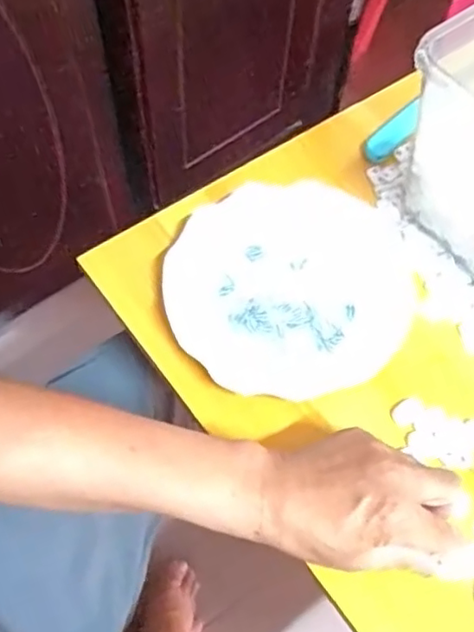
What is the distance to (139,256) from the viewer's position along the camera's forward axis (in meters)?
0.52

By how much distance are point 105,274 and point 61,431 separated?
0.18m

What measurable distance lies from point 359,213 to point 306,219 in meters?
0.04

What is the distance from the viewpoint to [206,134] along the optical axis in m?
1.02

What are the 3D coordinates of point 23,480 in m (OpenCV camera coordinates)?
(-0.126, 0.098, 0.344)

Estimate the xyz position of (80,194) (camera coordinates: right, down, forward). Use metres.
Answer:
(-0.260, -0.186, 1.060)

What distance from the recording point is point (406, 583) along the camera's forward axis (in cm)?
38.3

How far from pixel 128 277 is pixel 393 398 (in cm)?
22.9

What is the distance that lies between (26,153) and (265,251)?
16.44 inches

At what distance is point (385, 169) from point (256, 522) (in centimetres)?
35.1

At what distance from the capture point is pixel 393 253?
52.3 cm

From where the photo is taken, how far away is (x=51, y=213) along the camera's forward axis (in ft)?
2.77

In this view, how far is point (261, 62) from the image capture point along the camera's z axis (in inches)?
38.26

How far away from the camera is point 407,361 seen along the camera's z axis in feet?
1.53

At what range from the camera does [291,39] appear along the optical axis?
973mm

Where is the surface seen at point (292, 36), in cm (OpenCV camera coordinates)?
(7.5, -37.7, 97.4)

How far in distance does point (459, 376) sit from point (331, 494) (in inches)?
6.69

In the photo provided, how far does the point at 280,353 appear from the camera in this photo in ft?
1.54
